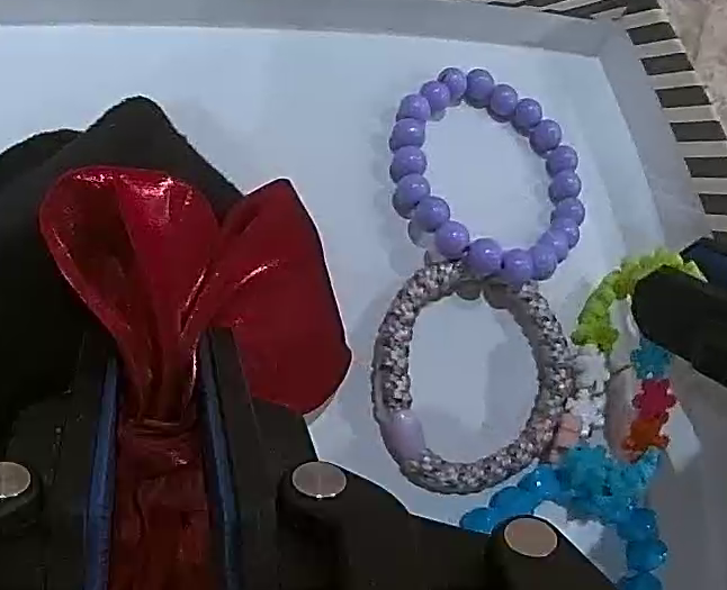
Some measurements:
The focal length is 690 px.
<question>Can you tell how far the point at (674, 284) is from the camera?</question>
<answer>about 154 millimetres</answer>
<question>Which is at less depth: the point at (633, 566) or the point at (311, 57)?</question>
<answer>the point at (633, 566)</answer>
<question>What's the as-the-crow-flies distance from the point at (301, 299) to the point at (629, 455)?</question>
<answer>about 101 millimetres</answer>
<question>Need the closer of the point at (629, 455) and the point at (301, 299) to the camera.</question>
<answer>the point at (301, 299)</answer>
<question>What's the depth to the point at (448, 370)?</question>
<answer>about 174 millimetres</answer>
